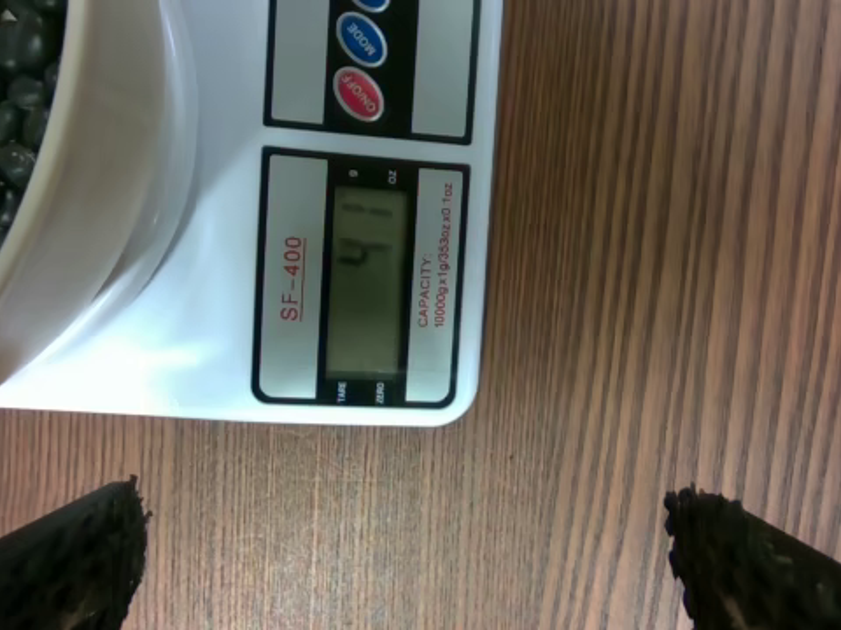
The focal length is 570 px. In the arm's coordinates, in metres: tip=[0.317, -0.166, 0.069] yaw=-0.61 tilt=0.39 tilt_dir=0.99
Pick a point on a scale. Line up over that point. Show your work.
Scale: at (302, 321)
Where the gripper would land: (422, 421)
Offset right in the image ~ -0.033 m
Offset up in the image ~ 0.028 m
Image right, in the arm's axes = (cos(yaw), sin(yaw)) = (cos(-0.61), sin(-0.61)) = (0.820, -0.573)
Image up, in the arm's axes = (-sin(yaw), cos(yaw)) = (0.573, 0.820)
Move = offset right * image right + offset up * image up = -0.033 * (0.820, -0.573) + 0.028 * (0.573, 0.820) = (-0.011, 0.042) m
Target = tip + move = (0.317, -0.166) + (-0.011, 0.042) = (0.306, -0.124) m
Distance to move = sqrt((-0.011)**2 + 0.042**2) = 0.043 m
Lined up before the move (within 0.02 m)? 0.043 >= 0.02, so no
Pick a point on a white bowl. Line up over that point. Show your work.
White bowl: at (98, 167)
Where the gripper would land: (422, 421)
Offset right in the image ~ -0.046 m
Offset up in the image ~ 0.056 m
Image right, in the arm's axes = (cos(yaw), sin(yaw)) = (cos(-0.61), sin(-0.61)) = (0.820, -0.573)
Image up, in the arm's axes = (-sin(yaw), cos(yaw)) = (0.573, 0.820)
Move = offset right * image right + offset up * image up = -0.046 * (0.820, -0.573) + 0.056 * (0.573, 0.820) = (-0.006, 0.072) m
Target = tip + move = (0.317, -0.166) + (-0.006, 0.072) = (0.311, -0.094) m
Distance to move = sqrt((-0.006)**2 + 0.072**2) = 0.072 m
Lined up before the move (within 0.02 m)? 0.072 >= 0.02, so no
